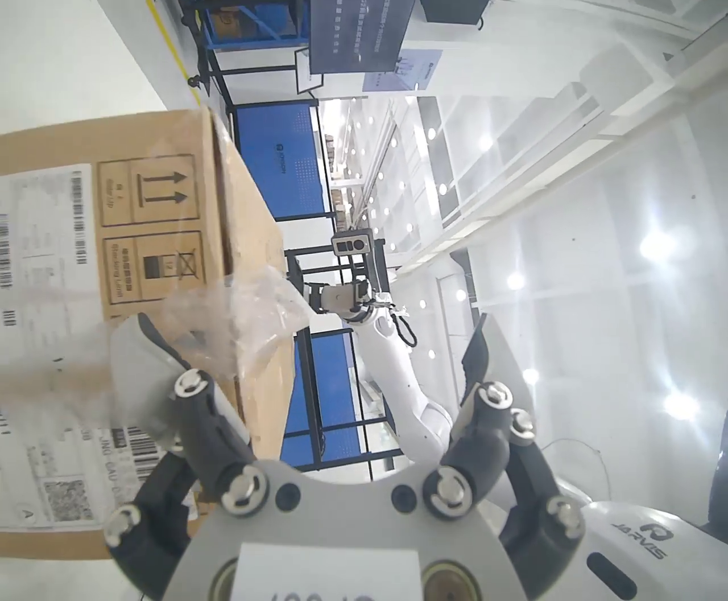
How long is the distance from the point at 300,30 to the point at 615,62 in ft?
12.467

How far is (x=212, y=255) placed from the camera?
0.132 m

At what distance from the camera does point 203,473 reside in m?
0.065

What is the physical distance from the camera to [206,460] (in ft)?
0.216

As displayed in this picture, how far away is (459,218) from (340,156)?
2558 mm

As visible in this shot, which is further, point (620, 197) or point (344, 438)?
point (620, 197)

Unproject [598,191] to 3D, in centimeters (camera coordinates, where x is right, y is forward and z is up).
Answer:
(392.5, 401.7, 178.6)

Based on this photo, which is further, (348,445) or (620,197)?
(620,197)

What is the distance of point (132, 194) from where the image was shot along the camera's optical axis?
0.411 feet

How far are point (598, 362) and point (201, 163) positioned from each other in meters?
5.556

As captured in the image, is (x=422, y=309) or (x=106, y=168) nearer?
(x=106, y=168)

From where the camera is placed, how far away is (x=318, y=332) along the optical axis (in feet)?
10.550

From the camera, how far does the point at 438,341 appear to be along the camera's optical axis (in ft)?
18.693

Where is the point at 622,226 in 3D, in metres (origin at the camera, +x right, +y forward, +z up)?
(4.079, 3.773, 1.167)

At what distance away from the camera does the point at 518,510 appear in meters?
0.070

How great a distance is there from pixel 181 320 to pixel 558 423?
5828mm

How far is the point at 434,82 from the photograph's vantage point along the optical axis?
318.7 cm
